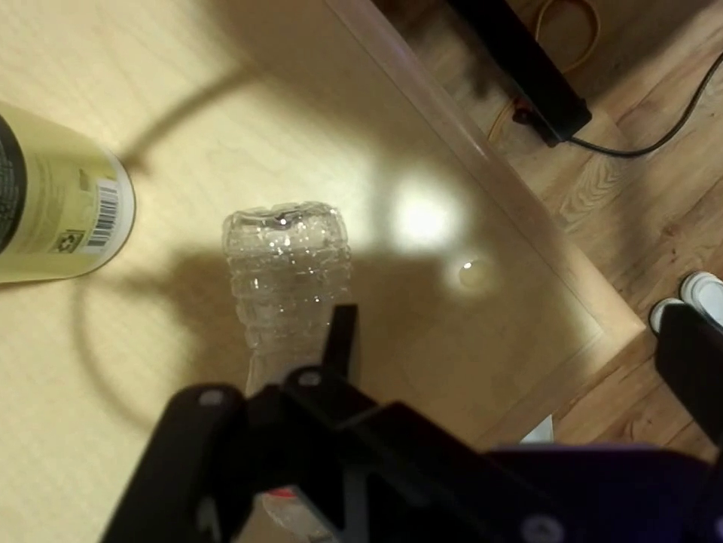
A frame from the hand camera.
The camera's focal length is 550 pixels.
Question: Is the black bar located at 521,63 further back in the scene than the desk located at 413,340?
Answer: yes

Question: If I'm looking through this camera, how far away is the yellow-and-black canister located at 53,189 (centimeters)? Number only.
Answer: 25

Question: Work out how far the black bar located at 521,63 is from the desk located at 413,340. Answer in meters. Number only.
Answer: 0.86

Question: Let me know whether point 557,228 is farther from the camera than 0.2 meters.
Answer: yes

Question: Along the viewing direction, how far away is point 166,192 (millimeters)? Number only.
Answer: 344

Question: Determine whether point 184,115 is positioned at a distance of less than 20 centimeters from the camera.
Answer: no

